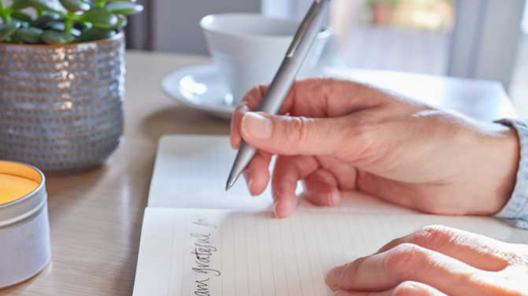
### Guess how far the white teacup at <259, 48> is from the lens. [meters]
0.533 m

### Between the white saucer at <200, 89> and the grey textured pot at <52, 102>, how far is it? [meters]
0.202 m

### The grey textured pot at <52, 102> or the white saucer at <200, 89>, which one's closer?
the grey textured pot

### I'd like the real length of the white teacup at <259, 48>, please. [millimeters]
97 mm

